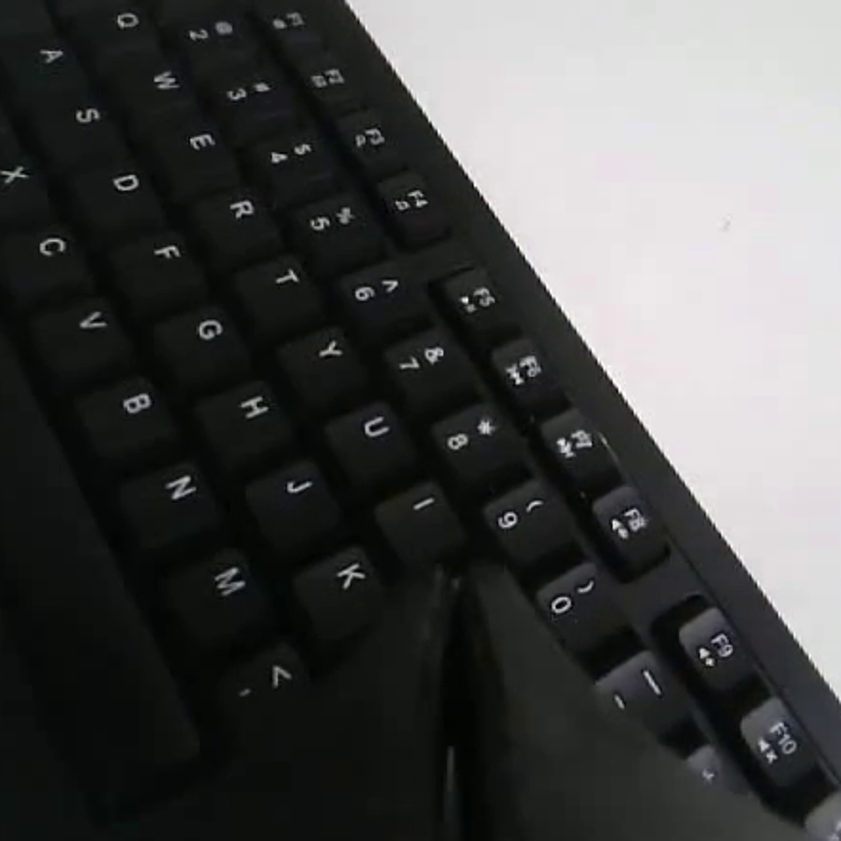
**Question:** Check whether the end effector's approach axis comes within 2.5 centimeters of the keyboard @ (204, 362).
A) Yes B) No
**Answer:** B

**Question:** Report the depth value at the keyboard @ (204, 362).
A) 60 centimeters B) 18 centimeters C) 111 centimeters D) 33 centimeters
**Answer:** B

